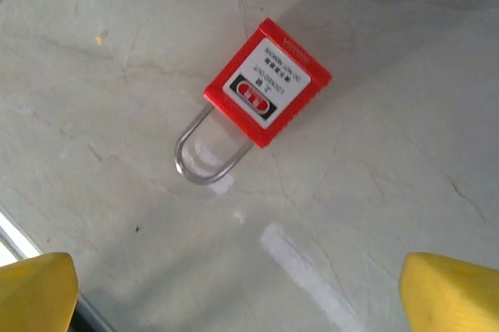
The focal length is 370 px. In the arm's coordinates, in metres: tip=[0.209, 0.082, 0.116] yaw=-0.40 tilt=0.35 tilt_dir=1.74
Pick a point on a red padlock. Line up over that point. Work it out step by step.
Red padlock: pixel (266, 83)
Spot straight below the gripper: (275, 169)
Gap right in the picture ≈ -0.002 m
Gap up in the picture ≈ 0.045 m
Picture right, in the arm's axes = (cos(yaw), sin(yaw)) = (cos(-0.40), sin(-0.40)) = (0.921, -0.389)
Picture up, in the arm's axes = (-sin(yaw), cos(yaw)) = (0.389, 0.921)
Move = gap right · picture right + gap up · picture up = -0.002 · (0.921, -0.389) + 0.045 · (0.389, 0.921) = (0.016, 0.042) m
New position = tip + move = (0.209, 0.082) + (0.016, 0.042) = (0.225, 0.124) m
Distance to move = √(0.016² + 0.042²) = 0.045 m
Lined up before the move (within 0.02 m)? 0.045 ≥ 0.02, so no
